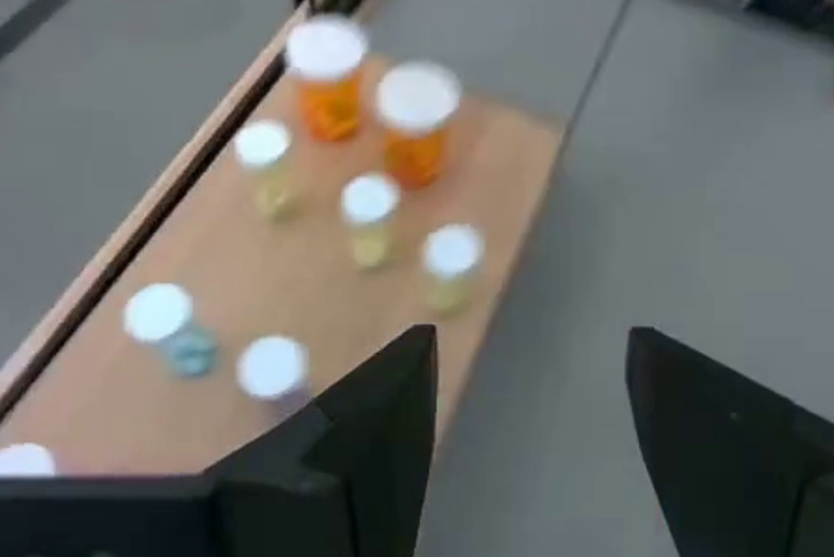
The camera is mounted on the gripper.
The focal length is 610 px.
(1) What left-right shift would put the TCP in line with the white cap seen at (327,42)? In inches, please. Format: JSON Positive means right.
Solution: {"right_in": -3.8}
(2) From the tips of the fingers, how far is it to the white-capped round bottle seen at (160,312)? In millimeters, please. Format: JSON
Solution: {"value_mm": 222}
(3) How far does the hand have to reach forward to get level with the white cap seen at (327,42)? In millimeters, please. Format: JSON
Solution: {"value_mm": 262}
